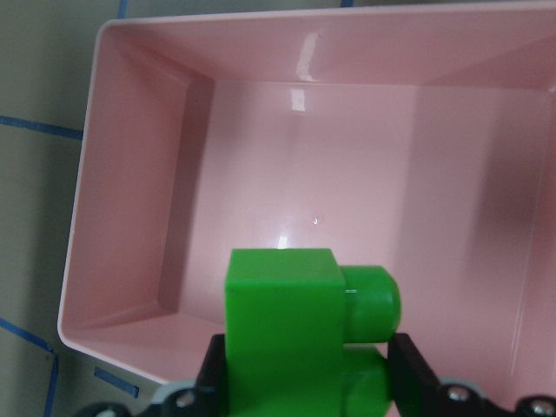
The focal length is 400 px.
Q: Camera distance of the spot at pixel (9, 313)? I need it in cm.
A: The camera is 48.3cm from the spot at pixel (9, 313).
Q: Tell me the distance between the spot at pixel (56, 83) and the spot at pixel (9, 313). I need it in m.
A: 0.278m
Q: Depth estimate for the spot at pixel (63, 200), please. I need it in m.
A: Around 0.452m.
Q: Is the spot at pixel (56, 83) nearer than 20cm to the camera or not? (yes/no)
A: No.
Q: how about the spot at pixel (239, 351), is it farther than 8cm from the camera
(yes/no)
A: Yes.
